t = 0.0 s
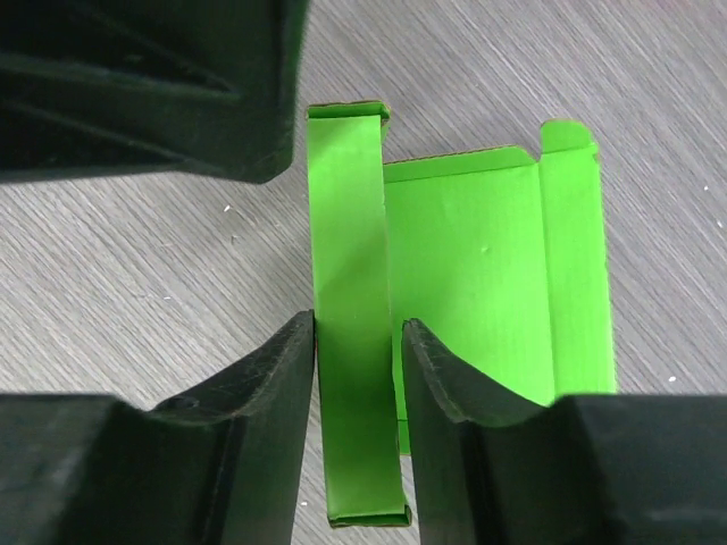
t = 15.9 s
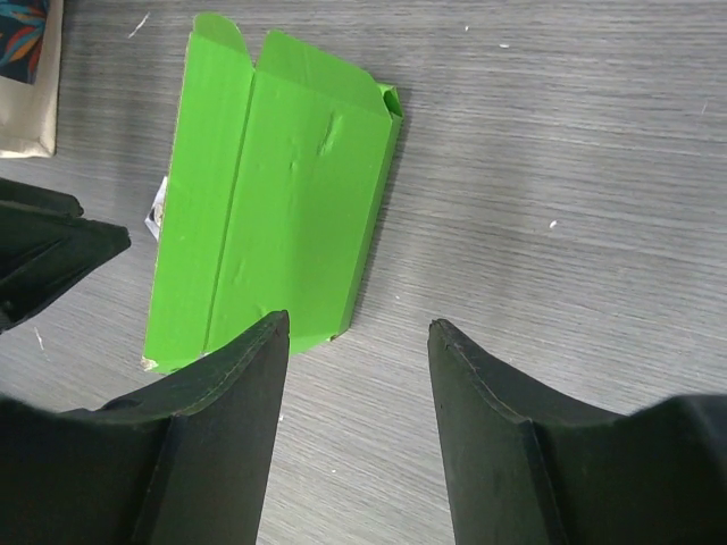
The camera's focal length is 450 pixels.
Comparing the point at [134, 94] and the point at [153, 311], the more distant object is the point at [134, 94].
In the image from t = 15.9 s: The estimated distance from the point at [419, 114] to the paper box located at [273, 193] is 10.0 cm.
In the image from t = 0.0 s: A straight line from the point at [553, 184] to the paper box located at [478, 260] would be 5.8 cm long.
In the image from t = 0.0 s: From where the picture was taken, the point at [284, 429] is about 9.6 cm away.
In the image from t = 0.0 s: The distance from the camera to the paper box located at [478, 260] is 21.6 cm.
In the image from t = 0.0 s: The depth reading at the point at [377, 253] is 14.0 cm.
